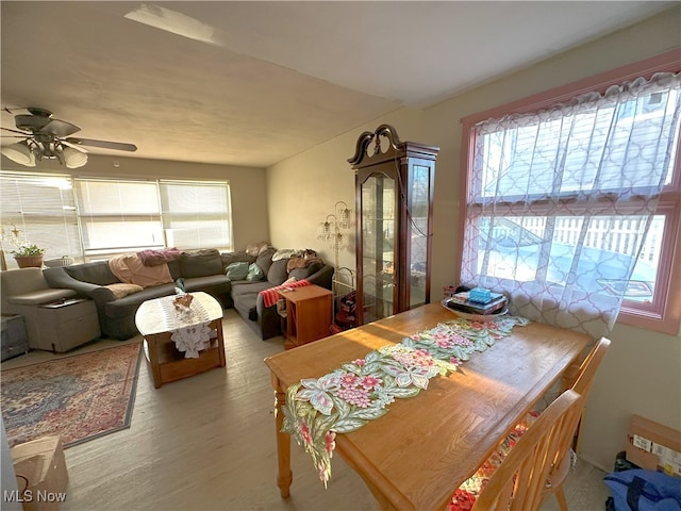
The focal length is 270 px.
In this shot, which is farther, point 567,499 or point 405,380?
point 567,499

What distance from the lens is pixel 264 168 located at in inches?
206

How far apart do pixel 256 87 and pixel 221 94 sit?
1.01ft

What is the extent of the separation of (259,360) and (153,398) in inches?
34.0

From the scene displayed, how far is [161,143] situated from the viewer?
329 cm

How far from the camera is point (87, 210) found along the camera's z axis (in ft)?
12.7

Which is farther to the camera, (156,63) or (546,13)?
(156,63)

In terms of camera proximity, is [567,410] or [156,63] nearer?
[567,410]

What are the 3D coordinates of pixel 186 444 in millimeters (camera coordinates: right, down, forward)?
(-959, 1178, 1657)

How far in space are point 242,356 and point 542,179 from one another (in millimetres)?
2870

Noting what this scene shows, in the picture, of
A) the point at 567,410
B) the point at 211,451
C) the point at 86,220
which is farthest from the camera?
the point at 86,220

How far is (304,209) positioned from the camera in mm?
3967

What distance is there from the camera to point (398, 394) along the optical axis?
3.02 ft

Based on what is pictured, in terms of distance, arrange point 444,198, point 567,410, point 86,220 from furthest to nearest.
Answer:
point 86,220 > point 444,198 > point 567,410

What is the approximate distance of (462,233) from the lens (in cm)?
188

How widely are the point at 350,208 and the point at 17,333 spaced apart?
368 cm

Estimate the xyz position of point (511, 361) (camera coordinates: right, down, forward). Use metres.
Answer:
(0.73, 0.45, 1.13)

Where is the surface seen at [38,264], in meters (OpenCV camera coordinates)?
(-3.67, 0.11, 3.23)

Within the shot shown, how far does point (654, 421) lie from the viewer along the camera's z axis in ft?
4.15

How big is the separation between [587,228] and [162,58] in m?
2.51

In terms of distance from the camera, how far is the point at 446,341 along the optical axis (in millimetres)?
1295

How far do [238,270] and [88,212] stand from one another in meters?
2.24

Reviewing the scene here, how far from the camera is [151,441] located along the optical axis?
1.69m
